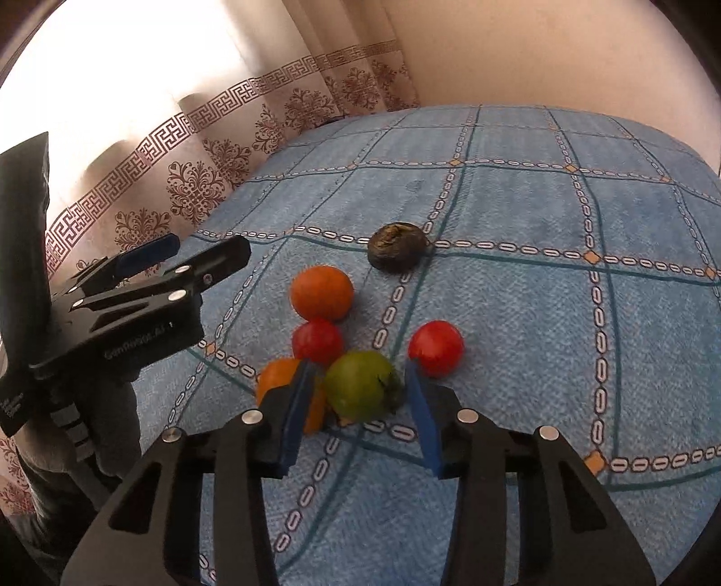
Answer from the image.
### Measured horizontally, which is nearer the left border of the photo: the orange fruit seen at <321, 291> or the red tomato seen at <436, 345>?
the orange fruit

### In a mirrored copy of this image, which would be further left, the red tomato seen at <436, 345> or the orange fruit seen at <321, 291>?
the red tomato

